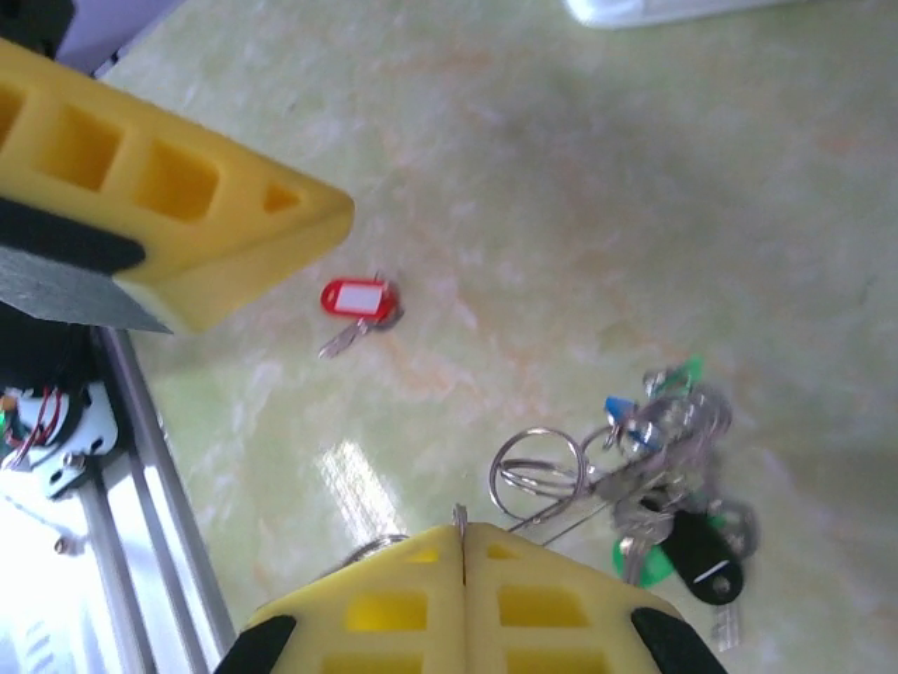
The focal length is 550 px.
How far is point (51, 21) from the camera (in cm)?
12.3
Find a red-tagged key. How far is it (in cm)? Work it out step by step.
Location: (357, 298)
Edge pixels: (359, 278), (359, 318)
Apparent size = 318 - 278 = 40 px
Physical size ~ 2.3 cm
Distance from the camera = focal length * physical size / apparent size = 550 * 2.3 / 40 = 31.6 cm
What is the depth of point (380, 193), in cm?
32.6
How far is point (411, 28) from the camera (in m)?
0.356
